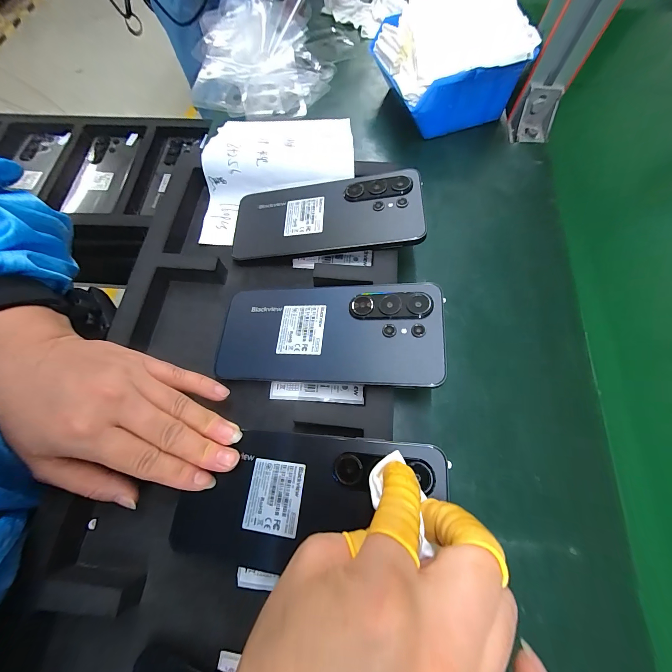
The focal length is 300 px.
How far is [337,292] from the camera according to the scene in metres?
0.233

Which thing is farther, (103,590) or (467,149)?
(467,149)

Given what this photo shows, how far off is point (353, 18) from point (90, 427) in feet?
1.981

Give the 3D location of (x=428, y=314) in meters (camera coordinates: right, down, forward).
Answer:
(0.065, -0.015, 0.210)

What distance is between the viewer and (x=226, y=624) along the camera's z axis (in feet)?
0.595

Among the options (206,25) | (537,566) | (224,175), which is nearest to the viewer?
(537,566)

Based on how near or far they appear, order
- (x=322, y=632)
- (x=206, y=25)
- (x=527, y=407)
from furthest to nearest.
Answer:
(x=206, y=25) > (x=527, y=407) > (x=322, y=632)

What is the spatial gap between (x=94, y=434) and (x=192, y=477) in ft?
0.199

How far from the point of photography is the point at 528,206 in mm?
305

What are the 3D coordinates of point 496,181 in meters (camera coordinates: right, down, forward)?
(0.171, -0.163, 0.317)

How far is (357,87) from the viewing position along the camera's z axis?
380 mm

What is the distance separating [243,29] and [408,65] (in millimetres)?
264

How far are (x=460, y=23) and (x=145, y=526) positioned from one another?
600mm

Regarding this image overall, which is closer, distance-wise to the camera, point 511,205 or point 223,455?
point 223,455

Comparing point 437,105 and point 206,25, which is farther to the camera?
point 206,25

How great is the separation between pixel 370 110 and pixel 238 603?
48.3 centimetres

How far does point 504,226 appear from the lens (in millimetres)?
296

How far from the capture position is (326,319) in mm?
226

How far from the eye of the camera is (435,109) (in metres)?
0.308

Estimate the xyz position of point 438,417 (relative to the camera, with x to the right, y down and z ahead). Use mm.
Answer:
(81, 64, 235)

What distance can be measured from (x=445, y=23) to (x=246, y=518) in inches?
21.94

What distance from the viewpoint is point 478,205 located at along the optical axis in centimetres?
30.0

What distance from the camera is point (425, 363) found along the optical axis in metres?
0.197
